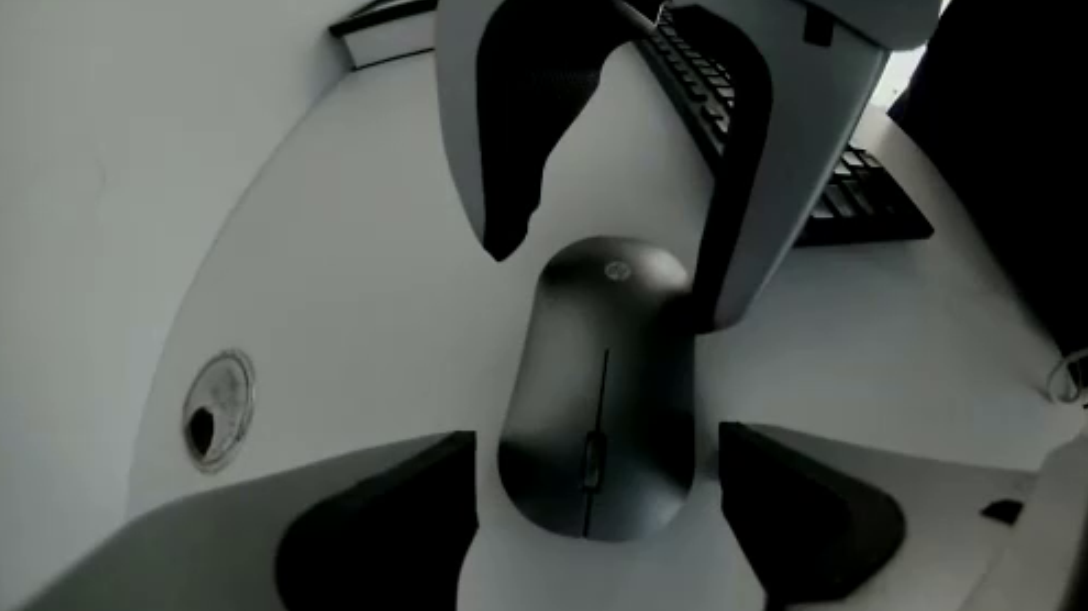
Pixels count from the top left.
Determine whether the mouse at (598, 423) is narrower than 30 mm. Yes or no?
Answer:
no
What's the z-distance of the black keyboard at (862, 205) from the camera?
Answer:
roughly 151 mm
